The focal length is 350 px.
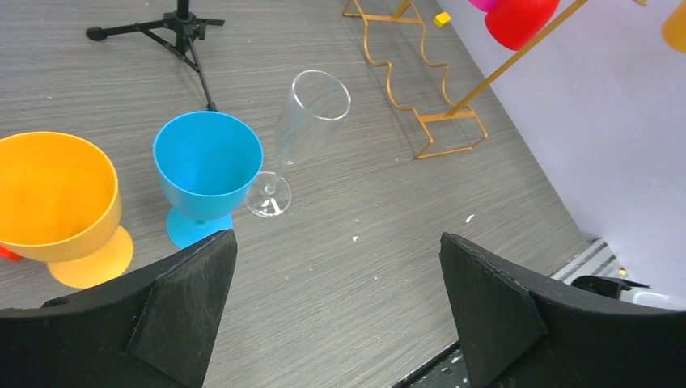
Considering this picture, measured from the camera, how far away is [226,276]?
0.449ft

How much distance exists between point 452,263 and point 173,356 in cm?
9.7

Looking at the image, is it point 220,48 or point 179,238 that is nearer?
point 179,238

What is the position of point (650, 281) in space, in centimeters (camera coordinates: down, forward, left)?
(17.5, 69.6, -61.8)

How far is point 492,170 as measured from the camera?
691mm

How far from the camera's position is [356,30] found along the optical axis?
697mm

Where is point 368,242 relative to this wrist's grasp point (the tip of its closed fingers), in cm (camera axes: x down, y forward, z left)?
(5.0, 35.6, -4.0)

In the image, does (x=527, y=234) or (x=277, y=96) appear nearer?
(x=277, y=96)

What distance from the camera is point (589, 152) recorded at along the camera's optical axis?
71.7 centimetres

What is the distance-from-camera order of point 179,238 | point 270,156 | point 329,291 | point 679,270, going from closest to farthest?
1. point 179,238
2. point 329,291
3. point 270,156
4. point 679,270

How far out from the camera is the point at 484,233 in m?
0.609

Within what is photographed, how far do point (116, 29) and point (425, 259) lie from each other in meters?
0.540

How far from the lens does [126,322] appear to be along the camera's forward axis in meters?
0.074

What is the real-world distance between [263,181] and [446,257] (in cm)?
37.3

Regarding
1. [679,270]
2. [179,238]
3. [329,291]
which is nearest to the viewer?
[179,238]

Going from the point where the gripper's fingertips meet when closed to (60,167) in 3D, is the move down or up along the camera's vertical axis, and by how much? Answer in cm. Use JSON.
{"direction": "up", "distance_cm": 4.0}

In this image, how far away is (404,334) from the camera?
1.537ft

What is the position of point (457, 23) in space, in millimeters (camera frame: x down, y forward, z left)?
(-429, 865, -286)

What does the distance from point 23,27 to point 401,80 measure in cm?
57.4

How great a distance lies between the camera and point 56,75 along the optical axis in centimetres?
42.2

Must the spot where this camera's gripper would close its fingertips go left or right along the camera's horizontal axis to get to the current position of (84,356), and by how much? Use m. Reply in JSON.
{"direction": "left", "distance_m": 0.043}

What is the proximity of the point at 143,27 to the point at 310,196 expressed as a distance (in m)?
0.316

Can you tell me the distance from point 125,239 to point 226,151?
0.523 feet

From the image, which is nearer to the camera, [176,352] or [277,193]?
[176,352]

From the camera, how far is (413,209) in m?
0.566

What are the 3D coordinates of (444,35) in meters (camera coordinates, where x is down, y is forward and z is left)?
(-0.382, 0.829, -0.243)

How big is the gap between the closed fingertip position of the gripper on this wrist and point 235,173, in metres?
0.229
